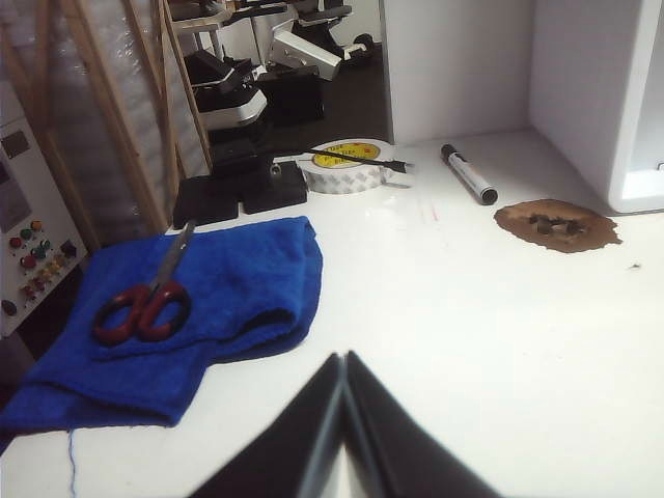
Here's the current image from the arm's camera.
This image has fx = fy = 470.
Input: Where along the depth axis is the spot at x=119, y=277, counting from the camera? [inches] Write numbers in words.
Output: Eighteen inches.
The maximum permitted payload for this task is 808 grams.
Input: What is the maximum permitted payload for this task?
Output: 808 grams.
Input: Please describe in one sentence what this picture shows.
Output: The picture shows a white work surface holding a folded blue cloth with red-handled scissors on it, a roll of tape, a marker and a brown-edged hole, with a gripper at the bottom and equipment in the background.
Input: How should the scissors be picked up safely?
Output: They should be grasped by the handles with the blades kept closed and pointed away from people.
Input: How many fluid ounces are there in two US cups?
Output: There are 16 US fluid ounces in two US cups.
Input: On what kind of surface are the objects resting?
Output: A white tabletop.
